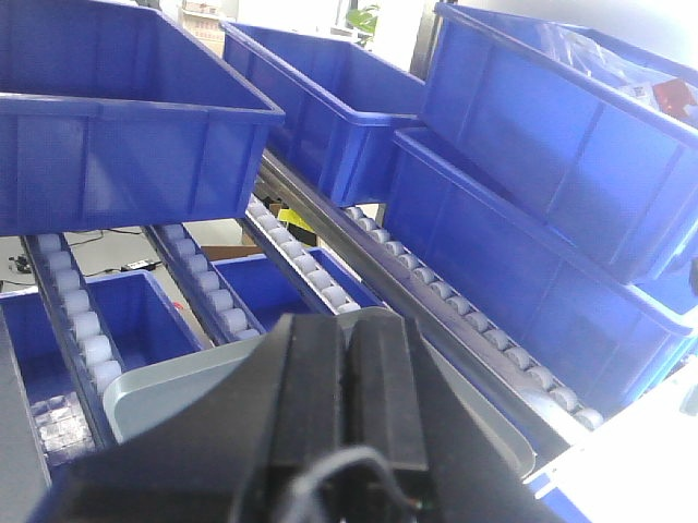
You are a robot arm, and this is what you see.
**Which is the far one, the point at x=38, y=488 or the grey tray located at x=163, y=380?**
The grey tray located at x=163, y=380.

